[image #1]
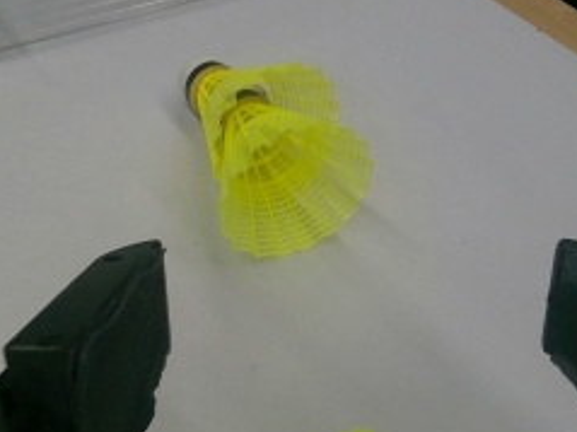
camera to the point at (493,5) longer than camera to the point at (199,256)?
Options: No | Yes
Yes
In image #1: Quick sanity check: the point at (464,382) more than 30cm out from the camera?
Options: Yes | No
No
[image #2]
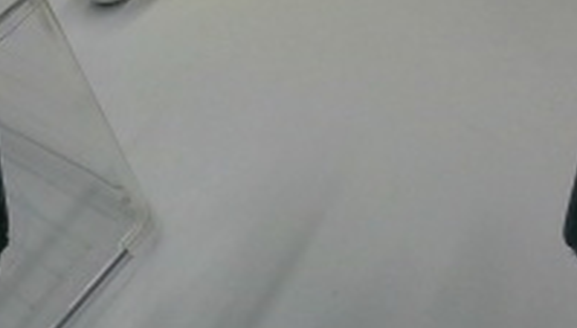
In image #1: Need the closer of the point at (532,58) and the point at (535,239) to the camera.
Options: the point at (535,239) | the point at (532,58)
the point at (535,239)
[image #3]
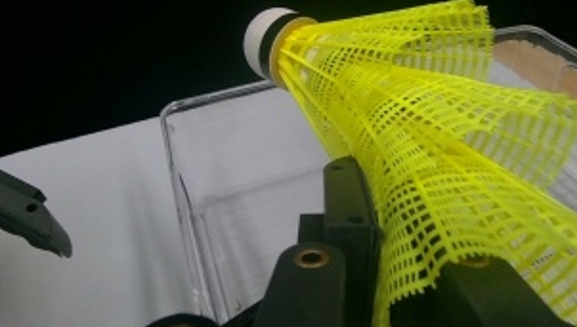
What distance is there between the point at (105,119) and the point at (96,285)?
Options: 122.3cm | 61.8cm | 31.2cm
61.8cm
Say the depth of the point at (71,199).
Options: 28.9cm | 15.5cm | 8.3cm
28.9cm
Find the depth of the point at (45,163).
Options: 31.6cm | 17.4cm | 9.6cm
31.6cm
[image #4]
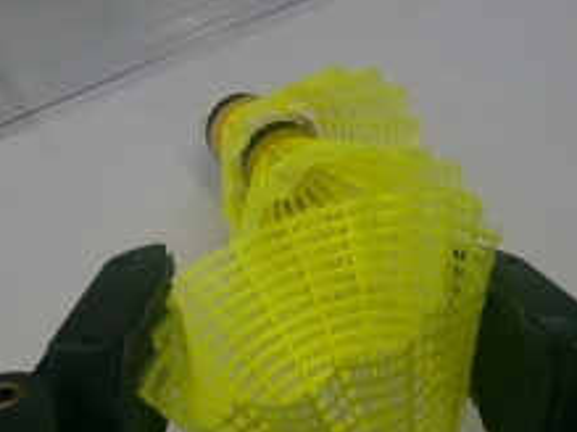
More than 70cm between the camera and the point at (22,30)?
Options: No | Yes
No
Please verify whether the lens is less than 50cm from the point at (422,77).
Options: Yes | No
Yes
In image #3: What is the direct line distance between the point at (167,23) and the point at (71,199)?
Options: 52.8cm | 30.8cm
52.8cm
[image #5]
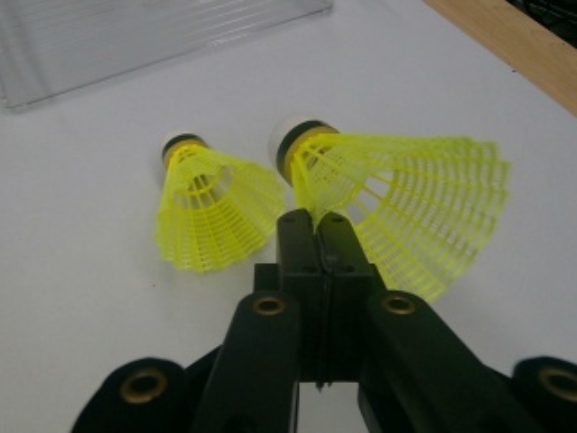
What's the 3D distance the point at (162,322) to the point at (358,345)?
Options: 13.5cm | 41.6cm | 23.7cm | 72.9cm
13.5cm
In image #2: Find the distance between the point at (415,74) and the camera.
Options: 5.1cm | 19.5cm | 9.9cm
19.5cm
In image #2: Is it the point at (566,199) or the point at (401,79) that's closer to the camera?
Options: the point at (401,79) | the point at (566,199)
the point at (566,199)
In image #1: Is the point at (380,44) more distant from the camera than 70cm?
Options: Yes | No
No
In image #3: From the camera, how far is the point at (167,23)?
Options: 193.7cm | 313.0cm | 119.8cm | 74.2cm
74.2cm
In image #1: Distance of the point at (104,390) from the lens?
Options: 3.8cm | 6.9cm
6.9cm
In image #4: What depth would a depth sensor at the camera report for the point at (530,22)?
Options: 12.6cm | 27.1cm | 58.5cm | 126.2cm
27.1cm
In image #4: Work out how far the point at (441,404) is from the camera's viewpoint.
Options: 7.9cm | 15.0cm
7.9cm
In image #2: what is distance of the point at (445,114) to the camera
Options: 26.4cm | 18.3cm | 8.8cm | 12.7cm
18.3cm
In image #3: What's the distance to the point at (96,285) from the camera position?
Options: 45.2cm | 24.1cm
24.1cm
